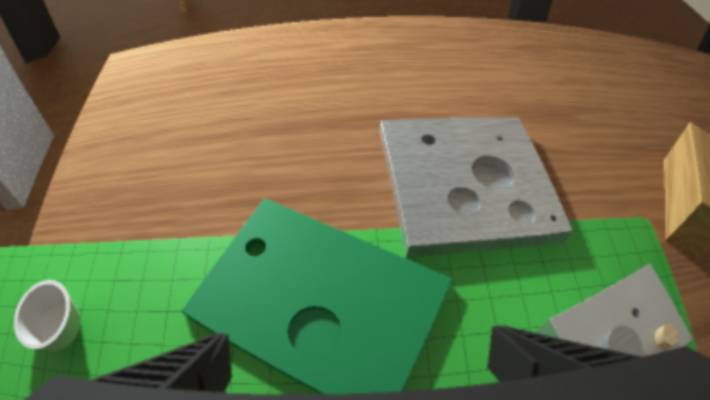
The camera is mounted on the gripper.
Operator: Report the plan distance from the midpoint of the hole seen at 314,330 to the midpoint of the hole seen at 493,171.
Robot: Approx. 0.207 metres.
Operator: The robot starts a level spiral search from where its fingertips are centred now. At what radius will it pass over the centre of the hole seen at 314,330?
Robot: Approx. 0.061 metres.
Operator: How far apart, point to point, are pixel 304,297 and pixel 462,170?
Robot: Approx. 0.175 metres.
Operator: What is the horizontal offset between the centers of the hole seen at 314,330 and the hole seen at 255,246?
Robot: Approx. 0.083 metres.
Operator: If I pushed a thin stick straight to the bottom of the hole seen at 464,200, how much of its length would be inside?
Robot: Approx. 0.007 metres.
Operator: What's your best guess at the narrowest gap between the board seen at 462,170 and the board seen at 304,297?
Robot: Approx. 0.006 metres.
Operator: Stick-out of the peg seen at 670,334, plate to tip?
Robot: Approx. 0.009 metres.
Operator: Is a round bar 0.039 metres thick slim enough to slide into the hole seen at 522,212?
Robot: Nope.
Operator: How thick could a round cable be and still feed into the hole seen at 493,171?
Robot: Approx. 0.041 metres.
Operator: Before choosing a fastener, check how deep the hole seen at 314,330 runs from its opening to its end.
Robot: Approx. 0.005 metres.
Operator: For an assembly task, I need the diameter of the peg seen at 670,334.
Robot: Approx. 0.015 metres.
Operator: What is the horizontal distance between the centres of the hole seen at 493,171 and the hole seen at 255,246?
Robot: Approx. 0.214 metres.
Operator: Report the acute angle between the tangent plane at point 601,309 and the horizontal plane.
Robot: Approx. 0 degrees.
